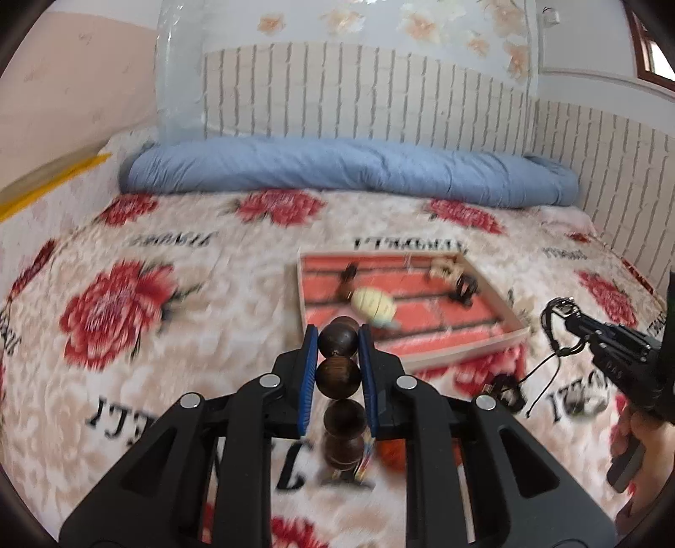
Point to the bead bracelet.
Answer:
(338,371)

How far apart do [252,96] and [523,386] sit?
137.1 cm

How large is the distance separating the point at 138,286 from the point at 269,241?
285mm

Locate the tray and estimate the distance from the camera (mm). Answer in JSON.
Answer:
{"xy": [502, 304], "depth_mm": 380}

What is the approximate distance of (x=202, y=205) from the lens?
27.71 inches

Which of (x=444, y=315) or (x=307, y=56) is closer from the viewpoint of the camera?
(x=444, y=315)

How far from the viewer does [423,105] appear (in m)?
1.05

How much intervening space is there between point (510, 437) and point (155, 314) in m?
0.43

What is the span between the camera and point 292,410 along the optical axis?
0.07m

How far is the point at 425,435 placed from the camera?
50 mm

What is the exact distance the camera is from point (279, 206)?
69.3cm

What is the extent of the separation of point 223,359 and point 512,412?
36.5cm

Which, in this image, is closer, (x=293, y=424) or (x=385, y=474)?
(x=293, y=424)

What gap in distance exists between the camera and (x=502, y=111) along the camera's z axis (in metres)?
1.04

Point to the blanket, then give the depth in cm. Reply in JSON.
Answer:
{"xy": [220, 304], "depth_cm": 36.5}

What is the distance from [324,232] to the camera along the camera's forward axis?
59.2 centimetres

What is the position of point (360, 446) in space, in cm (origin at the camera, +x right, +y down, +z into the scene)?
(1.2, 8.9, 10.8)

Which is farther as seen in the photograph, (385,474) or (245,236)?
(245,236)

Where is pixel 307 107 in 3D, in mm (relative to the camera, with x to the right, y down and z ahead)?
(-137, -749, 1041)

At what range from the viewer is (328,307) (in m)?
0.38
